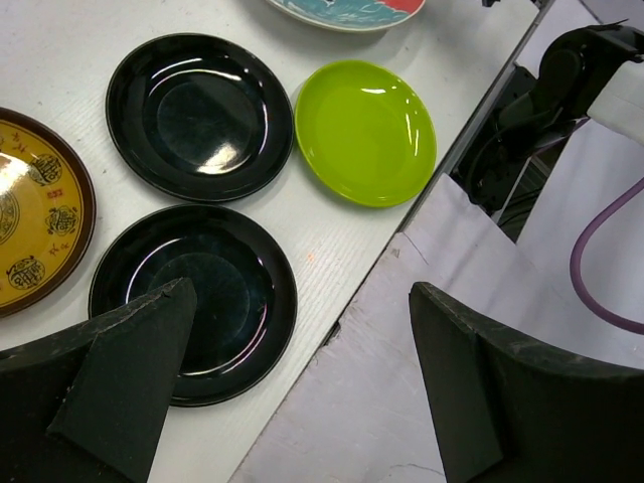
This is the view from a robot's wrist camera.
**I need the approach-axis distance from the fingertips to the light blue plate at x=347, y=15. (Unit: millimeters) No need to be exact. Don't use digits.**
three hundred fifty-seven millimetres

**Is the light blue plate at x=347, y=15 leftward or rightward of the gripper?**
right

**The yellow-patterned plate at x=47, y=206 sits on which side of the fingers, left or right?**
left

